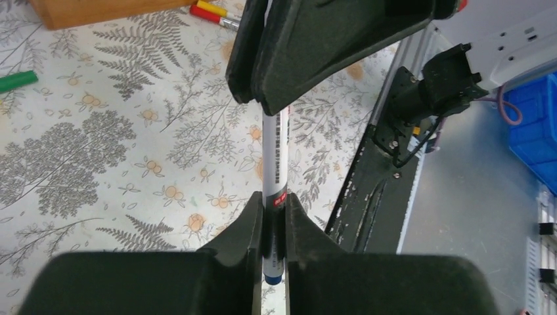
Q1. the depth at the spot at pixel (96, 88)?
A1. around 308 mm

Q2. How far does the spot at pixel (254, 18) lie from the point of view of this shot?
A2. around 89 mm

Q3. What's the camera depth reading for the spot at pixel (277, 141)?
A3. around 104 mm

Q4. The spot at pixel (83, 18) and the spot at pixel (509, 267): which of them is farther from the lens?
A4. the spot at pixel (509, 267)

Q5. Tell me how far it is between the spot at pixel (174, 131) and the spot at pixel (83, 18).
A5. around 157 mm

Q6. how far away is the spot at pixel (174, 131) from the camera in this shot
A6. around 335 mm

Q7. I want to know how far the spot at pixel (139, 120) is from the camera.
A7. around 320 mm

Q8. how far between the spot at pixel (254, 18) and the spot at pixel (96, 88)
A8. around 294 mm

